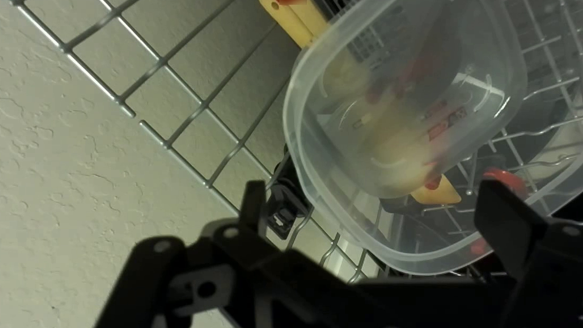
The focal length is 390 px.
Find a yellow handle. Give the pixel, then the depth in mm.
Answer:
(287, 17), 343 mm

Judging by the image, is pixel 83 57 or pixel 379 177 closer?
pixel 379 177

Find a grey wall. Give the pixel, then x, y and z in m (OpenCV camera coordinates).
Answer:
(54, 179), at (-0.196, 0.012, 0.326)

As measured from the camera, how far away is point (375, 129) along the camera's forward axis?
266 mm

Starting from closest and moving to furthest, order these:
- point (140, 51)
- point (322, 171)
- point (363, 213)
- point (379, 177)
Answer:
point (322, 171)
point (363, 213)
point (379, 177)
point (140, 51)

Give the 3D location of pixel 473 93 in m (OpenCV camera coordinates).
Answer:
(0.125, -0.048, 0.262)

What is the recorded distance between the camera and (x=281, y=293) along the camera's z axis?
87 millimetres

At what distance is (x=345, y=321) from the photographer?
0.243 ft

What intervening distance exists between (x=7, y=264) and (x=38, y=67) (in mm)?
162

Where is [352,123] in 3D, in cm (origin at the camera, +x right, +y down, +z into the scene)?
(4.1, -2.7, 25.8)

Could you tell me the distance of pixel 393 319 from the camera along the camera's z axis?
0.245 ft

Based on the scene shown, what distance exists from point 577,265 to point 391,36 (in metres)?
0.186

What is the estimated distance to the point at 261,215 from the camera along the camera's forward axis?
0.426ft

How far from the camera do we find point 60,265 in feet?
1.038

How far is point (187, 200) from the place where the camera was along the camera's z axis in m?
0.404

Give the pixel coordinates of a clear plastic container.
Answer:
(466, 105)

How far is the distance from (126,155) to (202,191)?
8.5 cm

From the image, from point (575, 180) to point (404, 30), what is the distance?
0.451 feet

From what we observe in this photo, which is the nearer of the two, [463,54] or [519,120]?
[463,54]

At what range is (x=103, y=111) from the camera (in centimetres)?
36.5
